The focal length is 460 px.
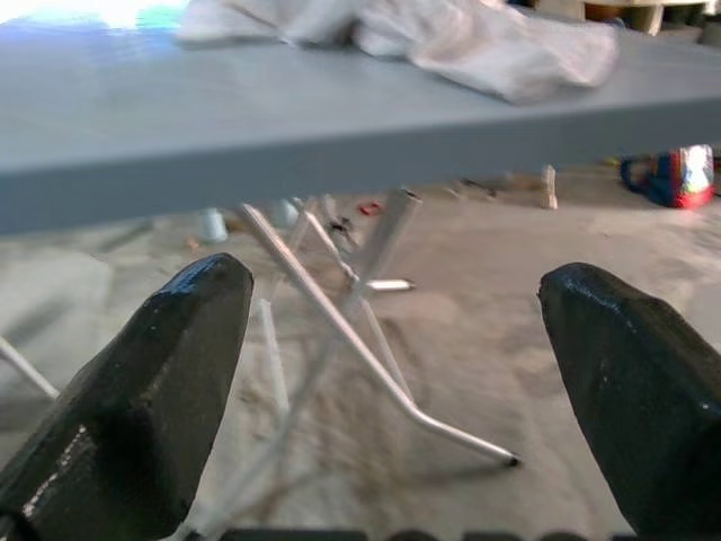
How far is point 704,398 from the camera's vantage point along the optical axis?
0.058 metres

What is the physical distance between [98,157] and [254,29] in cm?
28.7

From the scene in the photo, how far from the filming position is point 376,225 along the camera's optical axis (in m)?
0.626

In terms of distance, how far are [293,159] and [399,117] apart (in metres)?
0.076

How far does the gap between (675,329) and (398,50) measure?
1.277ft

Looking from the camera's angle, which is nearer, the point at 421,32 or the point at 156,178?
the point at 156,178

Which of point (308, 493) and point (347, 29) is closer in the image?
point (347, 29)

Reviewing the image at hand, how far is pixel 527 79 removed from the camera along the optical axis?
310 mm

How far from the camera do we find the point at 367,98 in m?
0.325

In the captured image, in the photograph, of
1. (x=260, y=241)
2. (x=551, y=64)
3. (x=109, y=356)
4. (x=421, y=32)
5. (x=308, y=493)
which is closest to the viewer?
(x=109, y=356)

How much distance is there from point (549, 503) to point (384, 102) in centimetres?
76.6

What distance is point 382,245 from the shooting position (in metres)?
0.622

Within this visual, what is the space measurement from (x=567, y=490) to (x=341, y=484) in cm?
39.7

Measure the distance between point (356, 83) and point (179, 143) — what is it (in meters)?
0.151

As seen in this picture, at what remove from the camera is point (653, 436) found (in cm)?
6.6

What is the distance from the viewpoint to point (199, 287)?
0.078 m

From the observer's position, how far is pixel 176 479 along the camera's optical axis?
0.067 m

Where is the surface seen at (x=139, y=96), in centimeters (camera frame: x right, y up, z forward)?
(-15.8, 12.4, 33.0)

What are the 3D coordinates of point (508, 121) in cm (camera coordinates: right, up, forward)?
(10.0, 9.7, 30.4)

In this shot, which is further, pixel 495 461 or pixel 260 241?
pixel 495 461

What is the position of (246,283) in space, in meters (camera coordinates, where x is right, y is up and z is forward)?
(-0.024, -0.004, 0.099)

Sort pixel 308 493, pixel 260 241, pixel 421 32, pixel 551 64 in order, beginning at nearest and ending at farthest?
1. pixel 551 64
2. pixel 421 32
3. pixel 260 241
4. pixel 308 493

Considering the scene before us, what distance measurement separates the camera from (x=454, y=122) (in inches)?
11.60
